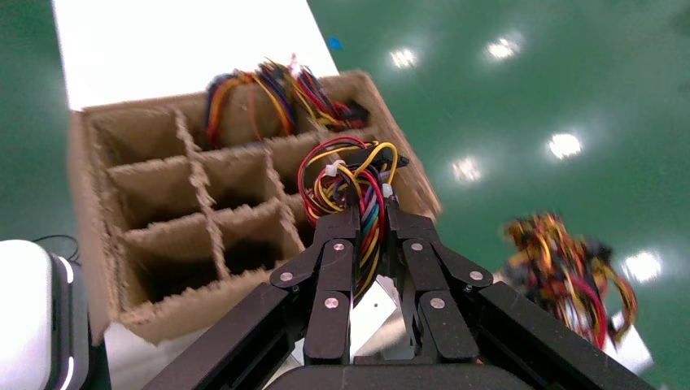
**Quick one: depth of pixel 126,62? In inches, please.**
29.9 in

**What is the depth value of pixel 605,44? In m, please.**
2.701 m

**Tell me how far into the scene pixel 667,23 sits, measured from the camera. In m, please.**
3.052 m

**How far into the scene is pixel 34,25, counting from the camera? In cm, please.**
156.9 cm

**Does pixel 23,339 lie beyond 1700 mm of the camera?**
no

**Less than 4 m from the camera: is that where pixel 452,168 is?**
yes

